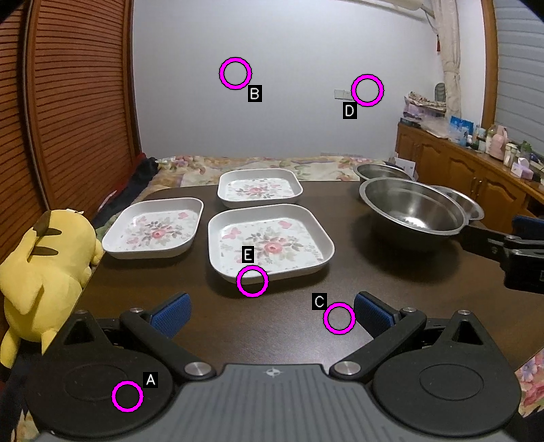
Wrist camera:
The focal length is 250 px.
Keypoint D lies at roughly one hundred ninety-four centimetres from the camera.
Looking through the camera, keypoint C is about twenty-four centimetres away.
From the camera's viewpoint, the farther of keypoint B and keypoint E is keypoint B.
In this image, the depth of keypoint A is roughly four centimetres.
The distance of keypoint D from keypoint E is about two hundred thirty-three centimetres.
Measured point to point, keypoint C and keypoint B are two hundred nineteen centimetres apart.
